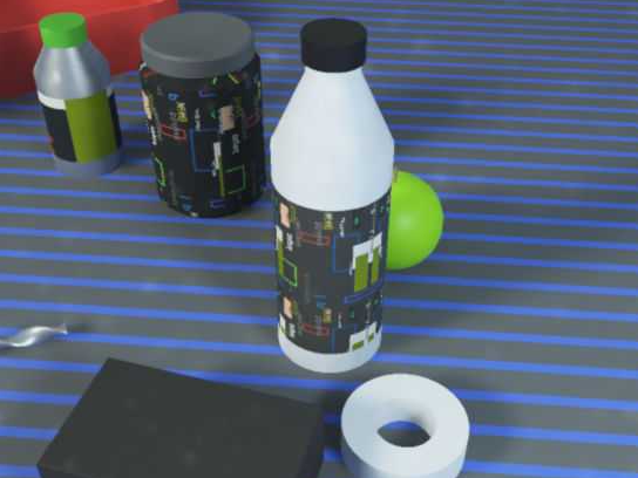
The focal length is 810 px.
Operator: Roughly how far is the spot at (191,61) from the bottle at (77,100) in the actual scene? (in cm) Digits only.
Robot: 12
Operator: hey which is further back, the spot at (26,82) or the bottle at (77,100)
Robot: spot at (26,82)
Operator: hey which is further back, the spot at (353,158) or the spot at (119,4)
Robot: spot at (119,4)
Operator: What's the z-distance of the spot at (286,335) from the camera? (in cm) Digits only.
Robot: 46
